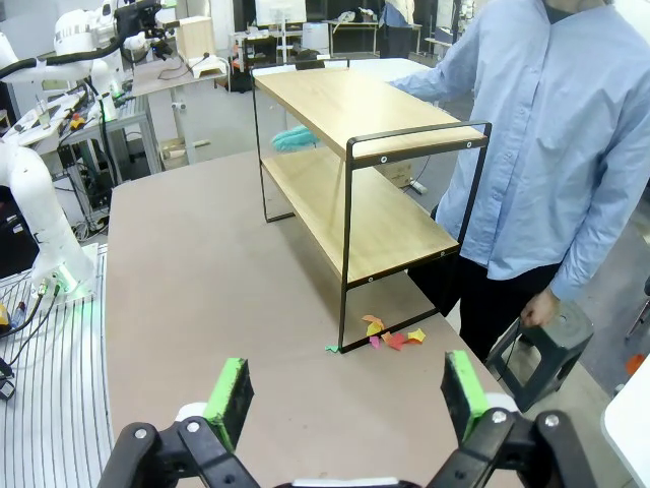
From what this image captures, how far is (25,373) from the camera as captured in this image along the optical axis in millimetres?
668

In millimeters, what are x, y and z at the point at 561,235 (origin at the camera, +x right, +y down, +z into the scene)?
(422, -34, 545)

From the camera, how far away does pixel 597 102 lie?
37.5 centimetres

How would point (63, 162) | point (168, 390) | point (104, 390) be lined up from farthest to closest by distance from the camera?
1. point (63, 162)
2. point (104, 390)
3. point (168, 390)

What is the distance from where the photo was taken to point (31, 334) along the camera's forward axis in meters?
0.746

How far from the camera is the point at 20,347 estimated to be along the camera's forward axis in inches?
28.57

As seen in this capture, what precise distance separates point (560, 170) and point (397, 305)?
360 millimetres

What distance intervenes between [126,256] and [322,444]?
64.8cm

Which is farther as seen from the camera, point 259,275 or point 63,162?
point 63,162

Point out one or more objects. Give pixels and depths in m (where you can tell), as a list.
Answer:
- dark stool (538, 346)
- shelf (355, 113): 0.461 m

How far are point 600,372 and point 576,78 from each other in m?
1.395

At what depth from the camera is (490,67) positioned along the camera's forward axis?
1.690ft

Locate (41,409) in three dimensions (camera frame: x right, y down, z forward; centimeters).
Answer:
(-59.8, 33.4, 59.5)

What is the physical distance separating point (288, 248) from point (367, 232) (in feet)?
0.911

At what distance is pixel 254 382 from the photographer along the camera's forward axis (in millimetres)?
549

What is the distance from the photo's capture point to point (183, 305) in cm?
69.1

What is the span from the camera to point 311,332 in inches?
24.13

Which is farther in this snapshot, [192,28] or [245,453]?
[192,28]
